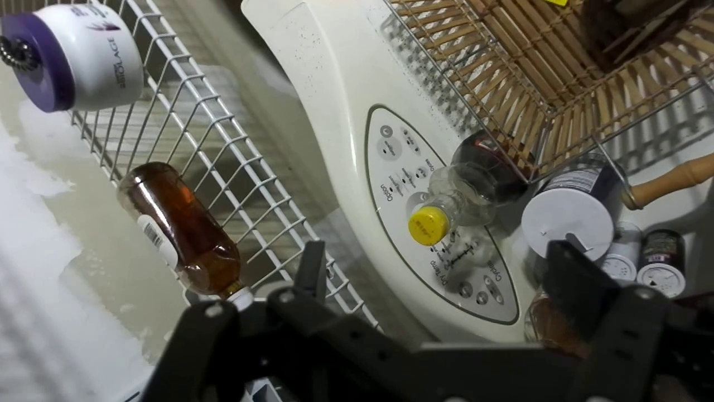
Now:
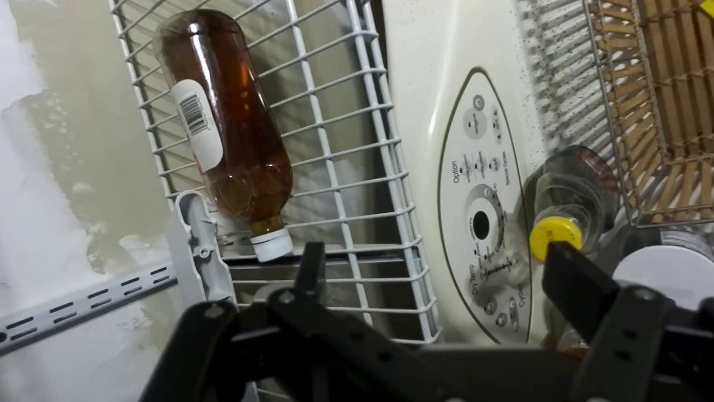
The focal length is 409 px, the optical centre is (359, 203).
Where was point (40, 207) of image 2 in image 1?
[101, 331]
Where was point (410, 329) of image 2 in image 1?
hidden
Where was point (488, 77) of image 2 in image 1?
[387, 108]
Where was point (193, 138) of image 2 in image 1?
[160, 250]
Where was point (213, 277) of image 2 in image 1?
hidden
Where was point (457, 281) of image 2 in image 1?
[423, 279]
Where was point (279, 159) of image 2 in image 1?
[222, 241]
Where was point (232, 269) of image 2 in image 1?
hidden
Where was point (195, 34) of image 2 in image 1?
[140, 183]
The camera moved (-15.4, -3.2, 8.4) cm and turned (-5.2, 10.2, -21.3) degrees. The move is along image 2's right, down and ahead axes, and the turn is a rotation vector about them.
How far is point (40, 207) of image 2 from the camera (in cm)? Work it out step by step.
Same point in image 1: (101, 331)
Lens distortion: small
With the camera's turn undone = (101, 331) rotated by (5.2, -10.2, 21.3) degrees = (-37, 178)
Disparity in x = -37 - 40 = -77 px
Pixels from centre = -37 - 359 = -396 px
Depth = (focal length * move right - pixels from centre * move ahead) / disparity = (409 * (-15.4) - (-396) * 8.4) / (-77) = (-6298.6 - (-3326.4)) / (-77) = -2972.2 / (-77) = 38.6 cm
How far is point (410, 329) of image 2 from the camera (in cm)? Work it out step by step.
Same point in image 1: hidden, so can't triangulate
Depth by eye ~ 32.0 cm
